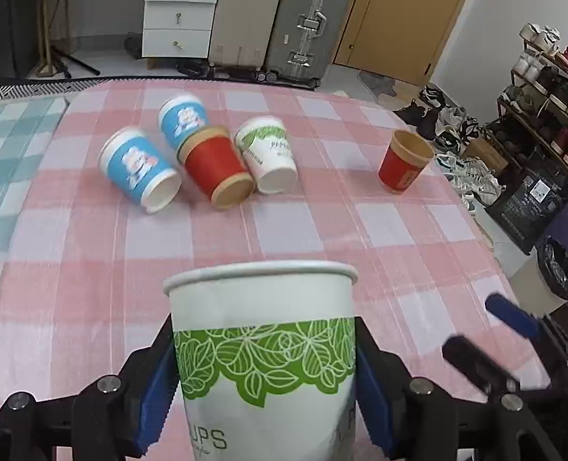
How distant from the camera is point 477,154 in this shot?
1604mm

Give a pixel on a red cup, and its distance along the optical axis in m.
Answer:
(404, 162), 0.452 m

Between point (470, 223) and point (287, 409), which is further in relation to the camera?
point (470, 223)

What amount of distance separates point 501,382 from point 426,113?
6.735 feet

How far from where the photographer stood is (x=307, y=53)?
5.175 feet

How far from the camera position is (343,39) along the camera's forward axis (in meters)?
2.086

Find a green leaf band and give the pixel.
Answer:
(266, 381)

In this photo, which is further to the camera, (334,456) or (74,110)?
(74,110)

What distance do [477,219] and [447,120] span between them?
0.986 metres

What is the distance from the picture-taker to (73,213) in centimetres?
32.6

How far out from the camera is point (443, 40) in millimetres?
2222

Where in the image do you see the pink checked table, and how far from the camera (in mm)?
(221, 233), 366 mm

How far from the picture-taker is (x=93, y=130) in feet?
1.402

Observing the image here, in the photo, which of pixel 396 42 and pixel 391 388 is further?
pixel 396 42

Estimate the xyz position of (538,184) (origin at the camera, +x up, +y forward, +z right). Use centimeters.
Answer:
(23.7, 125.3, 128.3)

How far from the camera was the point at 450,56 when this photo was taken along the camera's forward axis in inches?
89.76

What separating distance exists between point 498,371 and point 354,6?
2.445m

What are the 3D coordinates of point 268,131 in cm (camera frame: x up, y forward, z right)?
(12.8, 40.9, -1.9)

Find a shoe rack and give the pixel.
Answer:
(560,117)

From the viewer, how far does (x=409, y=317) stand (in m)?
0.358

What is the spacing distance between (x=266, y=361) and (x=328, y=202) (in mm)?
381
